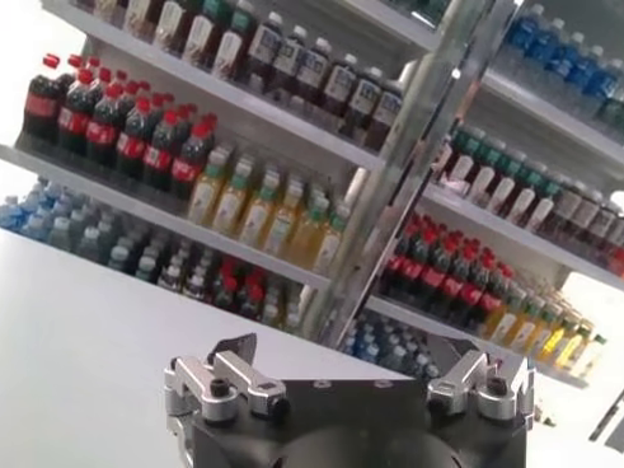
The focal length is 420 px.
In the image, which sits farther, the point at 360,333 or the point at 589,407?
the point at 589,407

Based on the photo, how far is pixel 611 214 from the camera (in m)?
1.24

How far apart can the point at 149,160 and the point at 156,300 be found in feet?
1.93

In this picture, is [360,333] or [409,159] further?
[360,333]

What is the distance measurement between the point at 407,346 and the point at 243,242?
0.62 meters

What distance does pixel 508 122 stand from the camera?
4.191 ft

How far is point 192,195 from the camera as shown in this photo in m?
1.08

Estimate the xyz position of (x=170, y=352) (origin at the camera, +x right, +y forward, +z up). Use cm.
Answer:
(-15.8, 46.9, -13.3)

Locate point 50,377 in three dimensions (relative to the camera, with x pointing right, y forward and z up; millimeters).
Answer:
(-230, 367, -126)

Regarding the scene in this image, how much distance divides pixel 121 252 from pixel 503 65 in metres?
1.12

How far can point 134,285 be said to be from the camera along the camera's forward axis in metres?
0.56

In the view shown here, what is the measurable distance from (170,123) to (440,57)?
26.98 inches

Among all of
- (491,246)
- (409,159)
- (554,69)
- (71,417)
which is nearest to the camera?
(71,417)

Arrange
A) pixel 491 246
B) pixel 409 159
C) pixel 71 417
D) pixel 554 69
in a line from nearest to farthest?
pixel 71 417 < pixel 409 159 < pixel 554 69 < pixel 491 246

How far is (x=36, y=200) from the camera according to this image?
1153 mm

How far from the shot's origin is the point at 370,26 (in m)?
1.16

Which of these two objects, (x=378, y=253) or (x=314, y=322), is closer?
(x=378, y=253)

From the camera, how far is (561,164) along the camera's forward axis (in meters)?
1.48

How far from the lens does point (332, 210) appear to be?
1.15m

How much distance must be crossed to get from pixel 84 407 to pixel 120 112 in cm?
83.7

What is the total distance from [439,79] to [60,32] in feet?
3.89

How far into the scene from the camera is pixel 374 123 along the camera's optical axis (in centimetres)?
111.8

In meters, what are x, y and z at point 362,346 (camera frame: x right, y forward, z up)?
(0.154, 1.257, -0.339)
